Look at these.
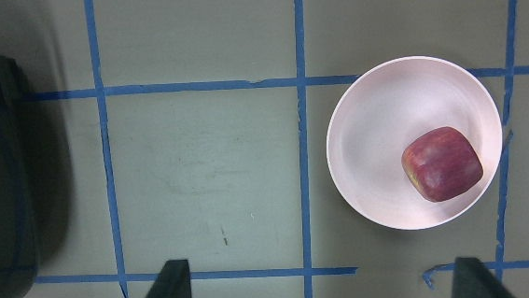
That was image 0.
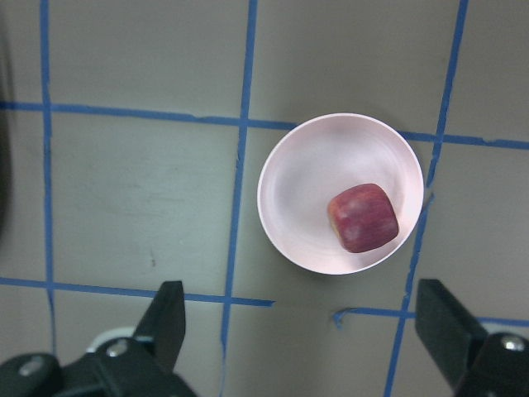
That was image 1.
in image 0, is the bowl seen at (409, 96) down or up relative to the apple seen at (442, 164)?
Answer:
up
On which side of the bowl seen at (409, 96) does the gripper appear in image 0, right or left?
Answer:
left
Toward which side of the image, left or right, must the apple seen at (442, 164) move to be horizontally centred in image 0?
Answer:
left
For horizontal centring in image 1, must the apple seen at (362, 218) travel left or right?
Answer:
left
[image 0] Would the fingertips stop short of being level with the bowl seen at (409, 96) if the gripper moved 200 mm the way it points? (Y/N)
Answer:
Y
